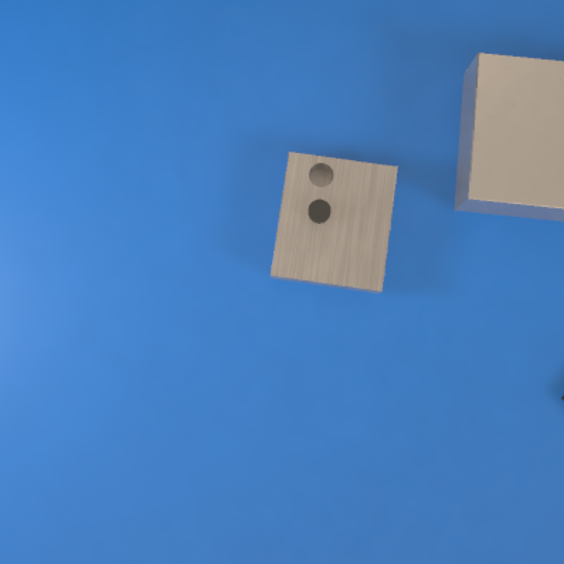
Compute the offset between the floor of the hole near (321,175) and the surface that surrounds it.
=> 1.6 cm
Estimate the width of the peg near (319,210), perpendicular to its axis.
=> 1.5 cm
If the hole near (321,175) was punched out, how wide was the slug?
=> 1.7 cm
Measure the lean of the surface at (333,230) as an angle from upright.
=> 90°
